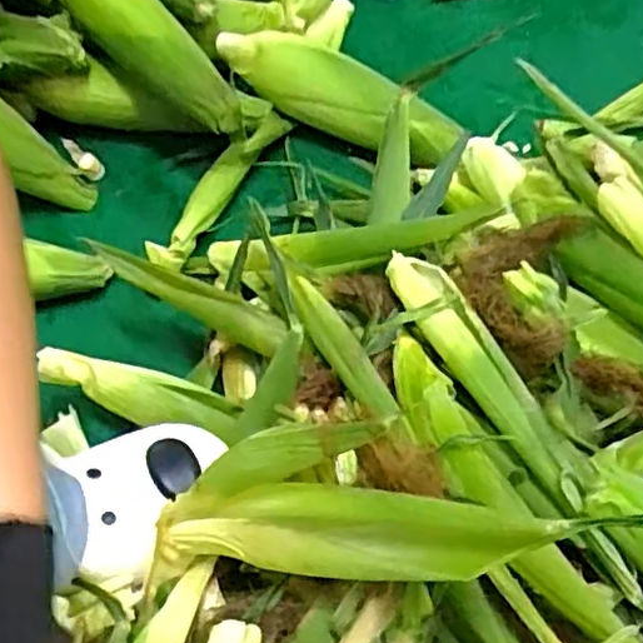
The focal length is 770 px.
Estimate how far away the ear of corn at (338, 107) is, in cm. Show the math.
Endpoints: (216, 38), (452, 146)
Real size ≈ 22.7 cm
Size in pixels = √((452 - 216)² + (146 - 38)²) = 260 px
Distance = focal length × real size / size in pixels = 770 × 22.7 / 260 = 67.2 cm
